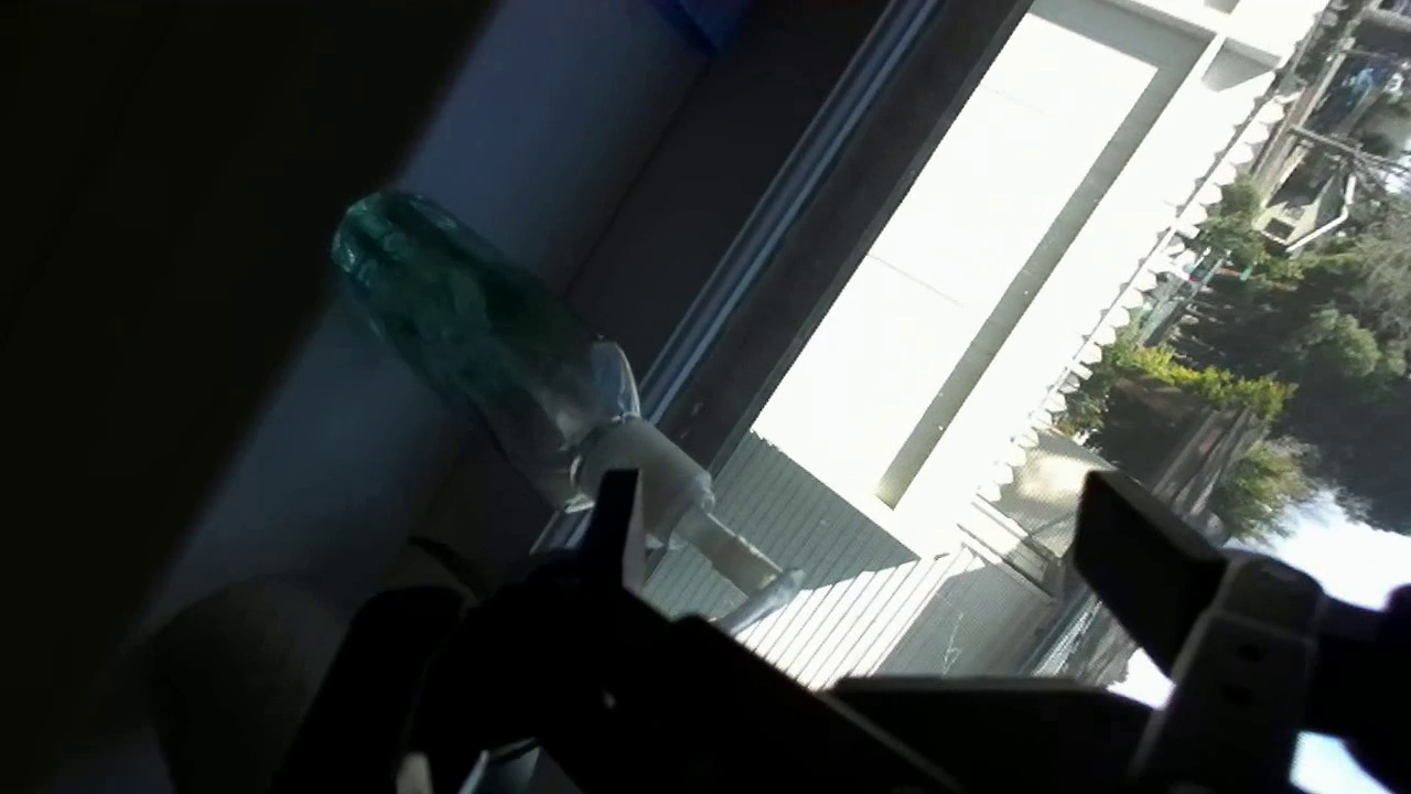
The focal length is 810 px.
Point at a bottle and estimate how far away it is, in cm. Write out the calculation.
Position in the image: (492, 340)
Endpoints: (512, 462), (621, 350)
Size in pixels = √((621 − 512)² + (462 − 350)²) = 156 px
Actual size ≈ 4.4 cm
Depth = focal length × actual size ÷ size in pixels = 810 × 4.4 ÷ 156 = 22.8 cm
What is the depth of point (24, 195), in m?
0.346
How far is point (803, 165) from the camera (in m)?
0.324
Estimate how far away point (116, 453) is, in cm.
30.2
